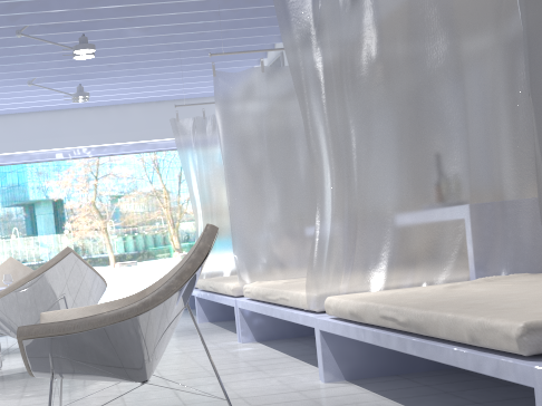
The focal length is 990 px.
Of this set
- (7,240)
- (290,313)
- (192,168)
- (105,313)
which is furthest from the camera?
(7,240)

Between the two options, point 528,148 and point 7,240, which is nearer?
point 528,148

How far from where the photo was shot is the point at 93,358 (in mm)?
3310

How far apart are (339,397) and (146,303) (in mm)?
1157

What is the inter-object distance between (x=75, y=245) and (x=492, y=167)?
916cm

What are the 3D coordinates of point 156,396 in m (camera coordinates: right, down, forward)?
(-0.53, 0.90, 4.54)

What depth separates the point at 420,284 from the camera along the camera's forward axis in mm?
4722

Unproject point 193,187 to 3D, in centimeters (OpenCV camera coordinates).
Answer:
(-70, -14, 899)

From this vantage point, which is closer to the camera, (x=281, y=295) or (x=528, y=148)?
(x=528, y=148)

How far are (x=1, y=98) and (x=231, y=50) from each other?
2638mm

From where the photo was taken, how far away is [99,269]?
13246mm

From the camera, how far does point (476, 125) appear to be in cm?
478

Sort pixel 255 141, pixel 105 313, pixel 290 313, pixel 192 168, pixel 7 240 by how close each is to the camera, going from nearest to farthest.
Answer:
1. pixel 105 313
2. pixel 290 313
3. pixel 255 141
4. pixel 192 168
5. pixel 7 240

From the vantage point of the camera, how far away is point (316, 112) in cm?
465

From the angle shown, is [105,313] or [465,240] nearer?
[105,313]

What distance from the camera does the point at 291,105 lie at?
6.92 metres

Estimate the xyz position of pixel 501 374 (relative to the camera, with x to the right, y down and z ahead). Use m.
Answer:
(0.60, 0.45, 2.66)

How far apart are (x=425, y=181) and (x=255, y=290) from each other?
5.62 ft

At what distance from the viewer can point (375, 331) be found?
3.70 metres

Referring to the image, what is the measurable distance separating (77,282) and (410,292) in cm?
249

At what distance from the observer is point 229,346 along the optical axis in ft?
21.5

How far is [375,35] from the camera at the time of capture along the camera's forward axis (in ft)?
15.3

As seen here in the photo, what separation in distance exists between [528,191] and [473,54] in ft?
2.27
